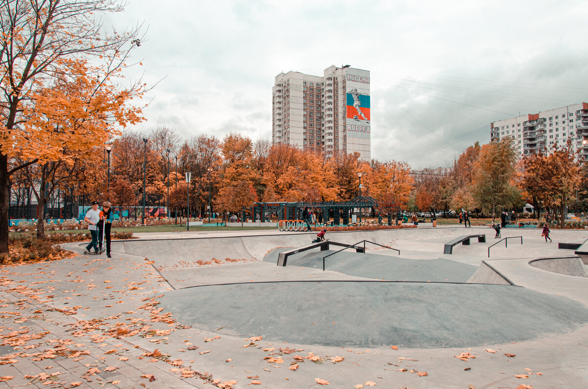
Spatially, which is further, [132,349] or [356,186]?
[356,186]

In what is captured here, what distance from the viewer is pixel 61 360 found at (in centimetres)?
362

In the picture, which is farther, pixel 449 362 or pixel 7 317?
pixel 7 317

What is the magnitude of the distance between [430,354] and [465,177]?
68.2 m

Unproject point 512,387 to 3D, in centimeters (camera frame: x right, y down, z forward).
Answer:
(200, 177, 309)

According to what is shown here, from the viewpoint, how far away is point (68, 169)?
84.3 ft

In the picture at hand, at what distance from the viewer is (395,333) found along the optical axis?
459 cm

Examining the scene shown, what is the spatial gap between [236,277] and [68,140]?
6658 millimetres

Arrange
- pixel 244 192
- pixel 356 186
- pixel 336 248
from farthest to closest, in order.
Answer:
pixel 356 186
pixel 244 192
pixel 336 248

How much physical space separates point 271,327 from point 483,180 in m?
44.2

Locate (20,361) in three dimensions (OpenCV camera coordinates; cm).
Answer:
(-291, 178, 358)

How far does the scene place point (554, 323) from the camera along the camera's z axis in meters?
5.06

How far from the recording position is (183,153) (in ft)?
170

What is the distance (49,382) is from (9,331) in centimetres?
210

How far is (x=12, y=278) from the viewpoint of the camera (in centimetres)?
804

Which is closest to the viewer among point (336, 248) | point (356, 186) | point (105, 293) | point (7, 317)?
point (7, 317)

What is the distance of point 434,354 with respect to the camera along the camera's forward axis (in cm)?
410

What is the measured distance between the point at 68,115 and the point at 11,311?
277 inches

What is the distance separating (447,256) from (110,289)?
1244 centimetres

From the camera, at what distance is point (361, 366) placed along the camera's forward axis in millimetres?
3625

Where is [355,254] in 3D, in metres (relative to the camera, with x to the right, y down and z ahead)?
(2.34, 2.26, 12.73)

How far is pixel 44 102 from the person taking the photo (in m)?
9.94

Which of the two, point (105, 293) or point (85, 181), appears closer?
point (105, 293)
